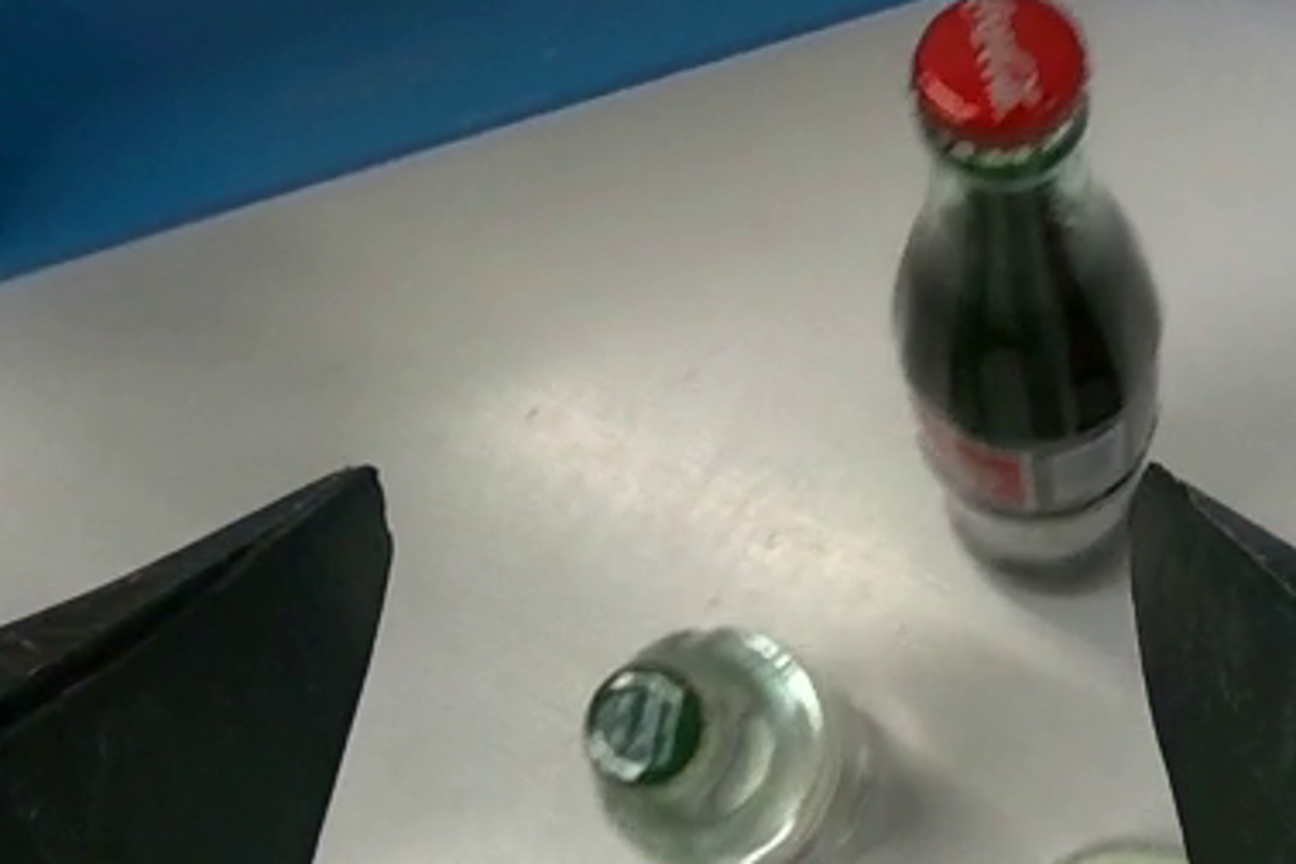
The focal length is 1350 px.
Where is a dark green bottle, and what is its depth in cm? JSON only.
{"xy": [1026, 303], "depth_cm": 26.3}
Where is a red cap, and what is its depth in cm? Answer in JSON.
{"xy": [996, 73], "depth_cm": 20.7}
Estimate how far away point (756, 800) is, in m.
0.33
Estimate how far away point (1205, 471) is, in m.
0.46
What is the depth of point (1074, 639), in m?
0.45
